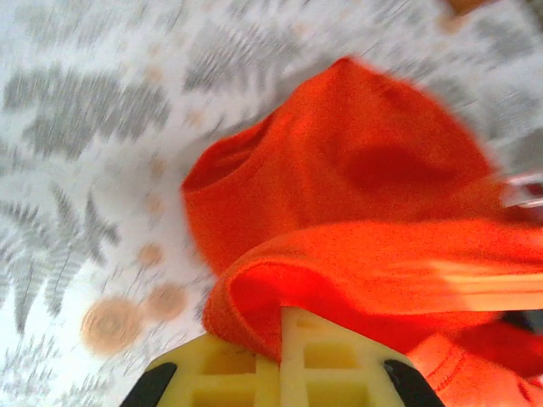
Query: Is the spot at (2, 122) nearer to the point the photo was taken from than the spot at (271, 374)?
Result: Nope
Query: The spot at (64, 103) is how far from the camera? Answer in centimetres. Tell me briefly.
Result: The spot at (64, 103) sits 28.2 cm from the camera.
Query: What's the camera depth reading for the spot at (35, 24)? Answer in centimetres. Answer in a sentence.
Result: The camera is separated from the spot at (35, 24) by 29.5 cm.
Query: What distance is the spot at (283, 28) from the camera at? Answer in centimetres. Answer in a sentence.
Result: Seen from the camera, the spot at (283, 28) lies at a depth of 38.5 cm.
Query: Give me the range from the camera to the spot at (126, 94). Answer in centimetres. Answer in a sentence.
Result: The image puts the spot at (126, 94) at a depth of 30.1 cm.
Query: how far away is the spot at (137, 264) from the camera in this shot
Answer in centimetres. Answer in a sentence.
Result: From where the picture was taken, the spot at (137, 264) is about 26.2 cm away.
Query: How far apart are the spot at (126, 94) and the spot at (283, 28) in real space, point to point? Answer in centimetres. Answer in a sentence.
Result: The vector from the spot at (126, 94) to the spot at (283, 28) has a length of 19.9 cm.
